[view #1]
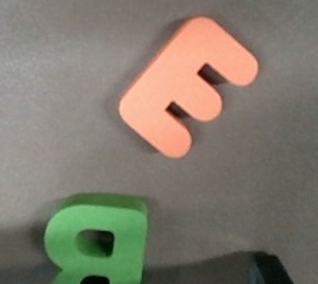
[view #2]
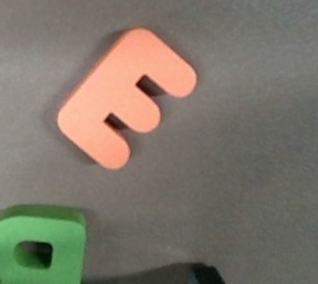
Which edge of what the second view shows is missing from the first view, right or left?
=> right
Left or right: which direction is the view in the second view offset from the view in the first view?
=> right
